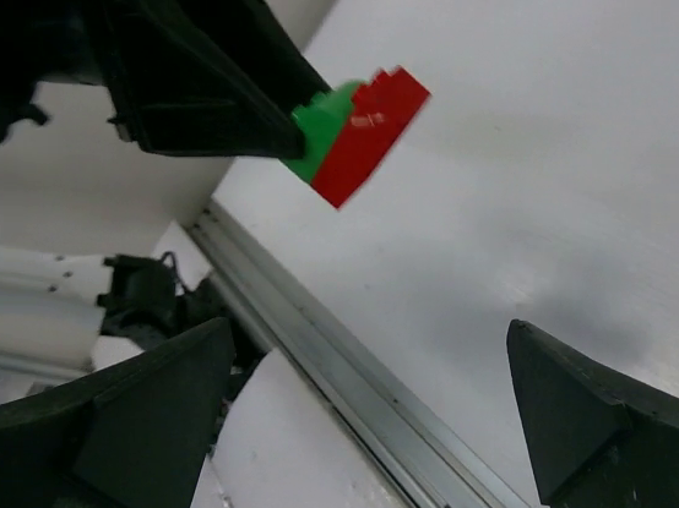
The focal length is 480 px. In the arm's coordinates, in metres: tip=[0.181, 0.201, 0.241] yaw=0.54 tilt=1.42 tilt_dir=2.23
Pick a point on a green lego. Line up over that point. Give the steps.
Green lego: at (320, 119)
Going straight down, the gripper lands at: (594, 435)
Error right in the picture ≈ -0.026 m
Error up in the picture ≈ 0.102 m
Picture right, in the arm's axes = (cos(yaw), sin(yaw)) = (cos(0.54), sin(0.54)) = (0.858, 0.514)
Picture up, in the arm's axes = (-sin(yaw), cos(yaw)) = (-0.514, 0.858)
Move = error right × picture right + error up × picture up = -0.026 × (0.858, 0.514) + 0.102 × (-0.514, 0.858) = (-0.075, 0.074) m
Goal = tip + move = (0.181, 0.201) + (-0.075, 0.074) = (0.106, 0.275) m
Distance to move = √((-0.075)² + 0.074²) = 0.105 m
Lined up before moving (within 0.02 m)? 0.105 ≥ 0.02, so no
